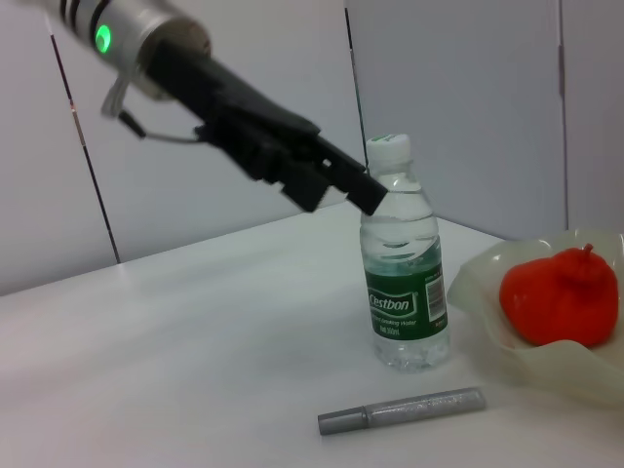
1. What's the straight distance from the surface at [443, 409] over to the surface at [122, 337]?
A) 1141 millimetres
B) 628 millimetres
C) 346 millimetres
C
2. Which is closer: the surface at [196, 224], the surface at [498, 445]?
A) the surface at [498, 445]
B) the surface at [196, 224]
A
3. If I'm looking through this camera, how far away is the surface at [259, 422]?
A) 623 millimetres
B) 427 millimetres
B
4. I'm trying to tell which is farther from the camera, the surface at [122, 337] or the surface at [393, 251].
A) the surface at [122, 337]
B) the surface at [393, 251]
A
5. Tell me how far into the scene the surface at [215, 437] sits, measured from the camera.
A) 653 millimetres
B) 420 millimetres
B
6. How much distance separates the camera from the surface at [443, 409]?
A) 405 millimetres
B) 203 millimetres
A
